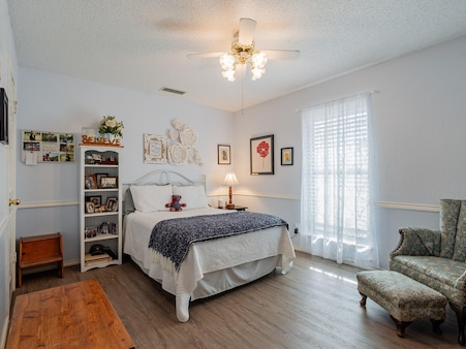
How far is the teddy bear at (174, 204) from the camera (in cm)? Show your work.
Edges: (165, 204), (186, 204)
Real size ~ 33.1 cm
Apparent size = 186 - 165 = 21 px
Focal length ~ 250 px
Distance from the camera = focal length * real size / apparent size = 250 * 33.1 / 21 = 394.0 cm
